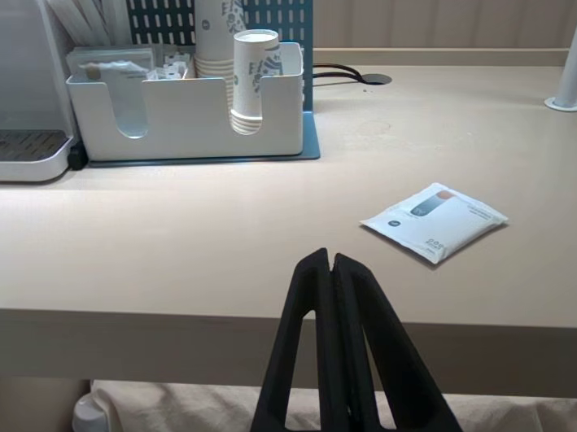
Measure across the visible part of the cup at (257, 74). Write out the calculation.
Real size ≈ 9.7 cm
Opposite edges: (256, 117), (259, 30)
Size in pixels = √((259 − 256)² + (117 − 30)²) = 87 px
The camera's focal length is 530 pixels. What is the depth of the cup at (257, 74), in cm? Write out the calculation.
Distance = focal length × real size / size in pixels = 530 × 9.7 / 87 = 59.1 cm
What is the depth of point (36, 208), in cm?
59.5
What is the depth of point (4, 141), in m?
0.67
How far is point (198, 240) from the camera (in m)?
0.54
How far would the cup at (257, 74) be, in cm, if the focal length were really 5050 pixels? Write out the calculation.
Distance = focal length × real size / size in pixels = 5050 × 9.7 / 87 = 563.0 cm
